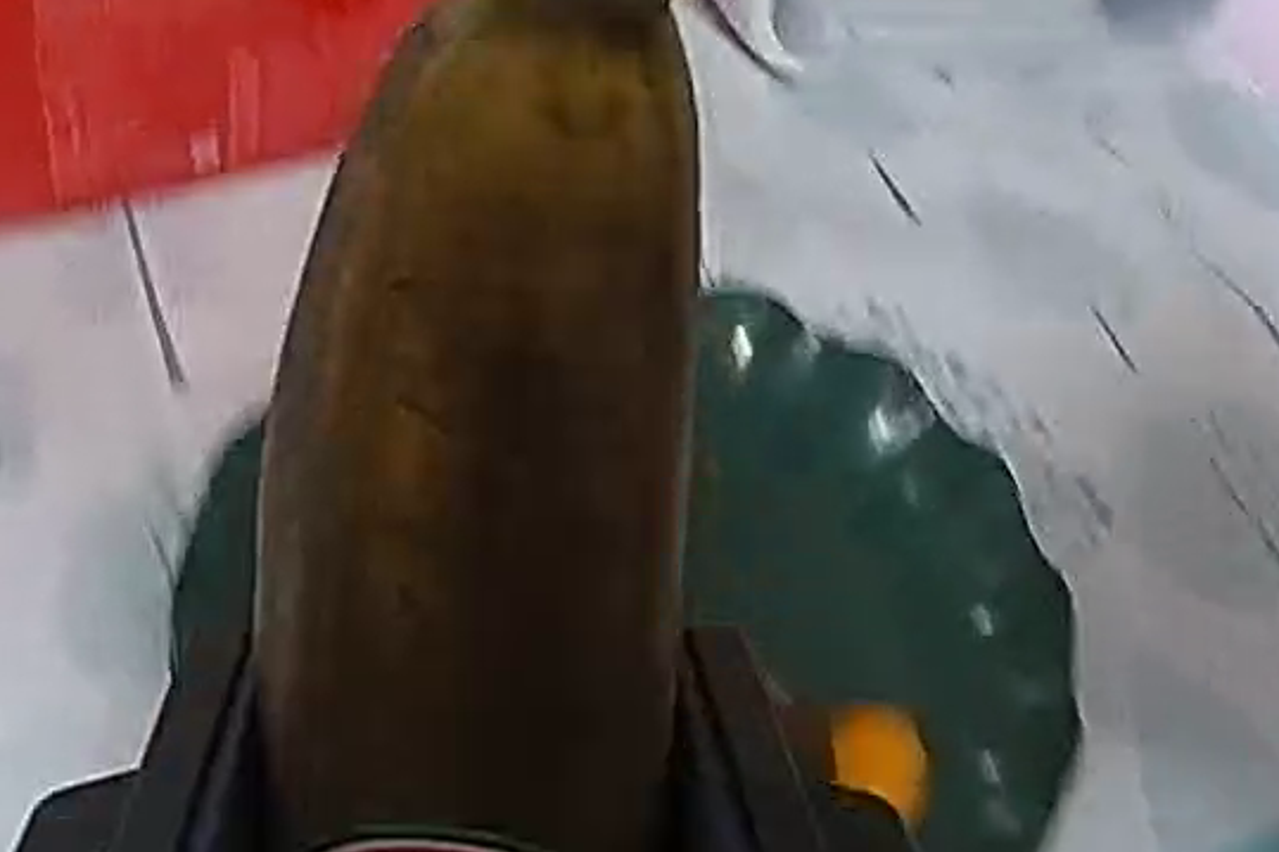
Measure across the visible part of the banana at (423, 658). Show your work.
Actual size ≈ 2.9 cm
Opposite edges: (257, 654), (675, 666)
Apparent size = √((675 - 257)² + (666 - 654)²) = 418 px
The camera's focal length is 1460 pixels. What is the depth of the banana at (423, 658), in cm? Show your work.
Distance = focal length × actual size / apparent size = 1460 × 2.9 / 418 = 10.1 cm
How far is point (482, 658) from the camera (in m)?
0.093
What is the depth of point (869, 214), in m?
0.519
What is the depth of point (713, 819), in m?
0.091
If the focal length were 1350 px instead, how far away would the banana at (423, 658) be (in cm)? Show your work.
Distance = focal length × actual size / apparent size = 1350 × 2.9 / 418 = 9.4 cm
